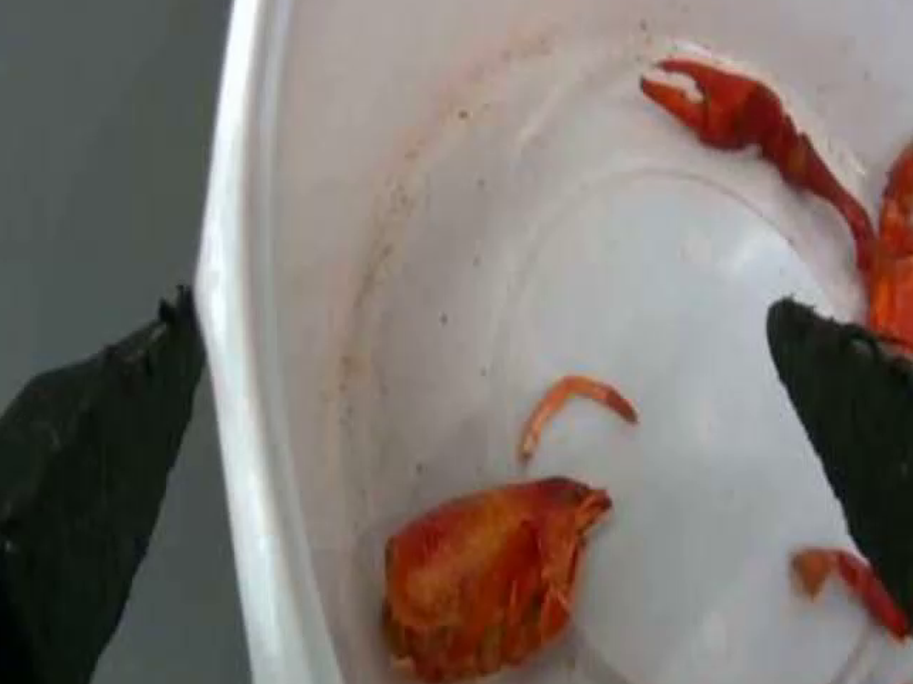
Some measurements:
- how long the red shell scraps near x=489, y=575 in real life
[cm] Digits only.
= 4.9
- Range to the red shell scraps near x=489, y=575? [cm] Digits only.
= 15.1
